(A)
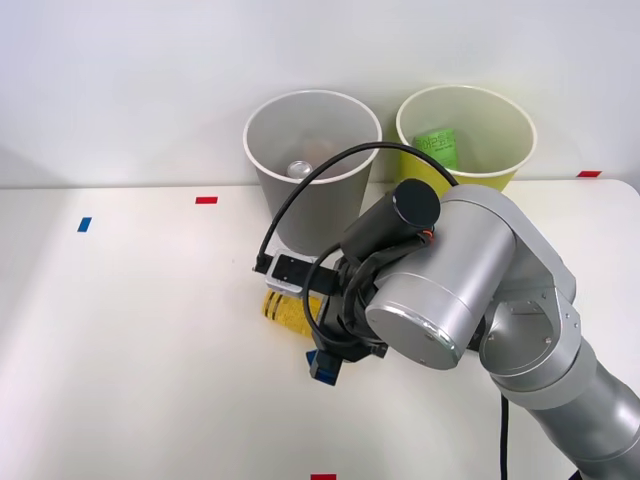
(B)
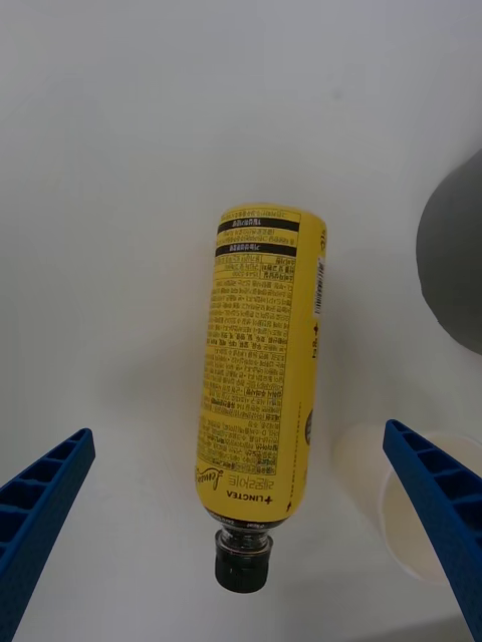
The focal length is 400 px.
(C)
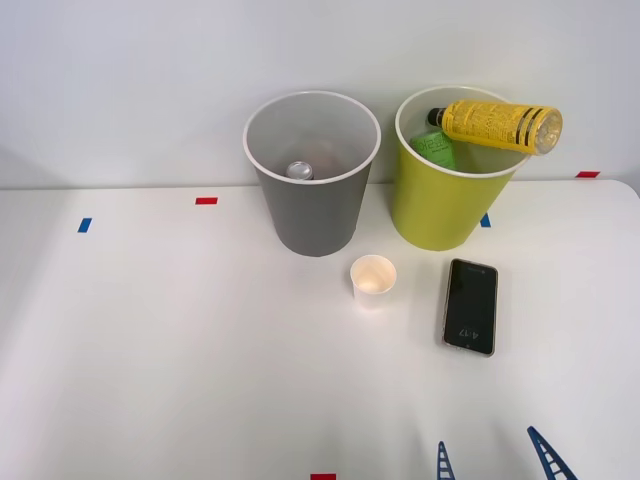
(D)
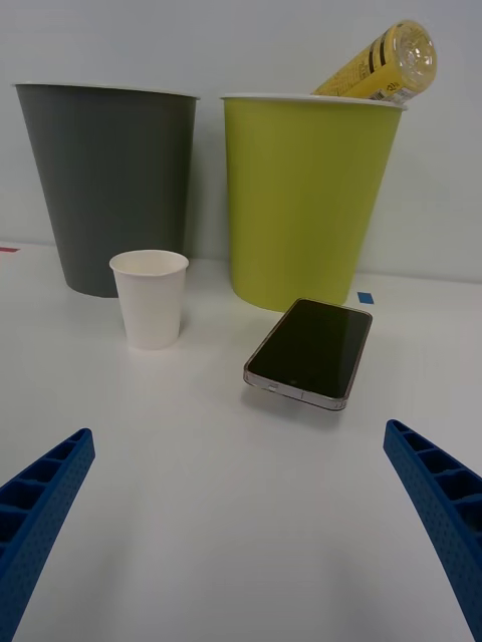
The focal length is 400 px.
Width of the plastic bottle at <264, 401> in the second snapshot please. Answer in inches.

The span of the plastic bottle at <264, 401> in the second snapshot from edge to edge is 2.4 in.

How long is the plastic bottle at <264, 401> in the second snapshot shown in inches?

Lengthwise, the plastic bottle at <264, 401> in the second snapshot shown comes in at around 8.0 in.

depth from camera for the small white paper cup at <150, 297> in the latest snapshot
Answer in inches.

The distance from the camera to the small white paper cup at <150, 297> in the latest snapshot is 13.9 in.

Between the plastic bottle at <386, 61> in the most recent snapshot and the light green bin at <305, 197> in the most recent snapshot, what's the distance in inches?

The vector from the plastic bottle at <386, 61> in the most recent snapshot to the light green bin at <305, 197> in the most recent snapshot has a length of 5.3 in.

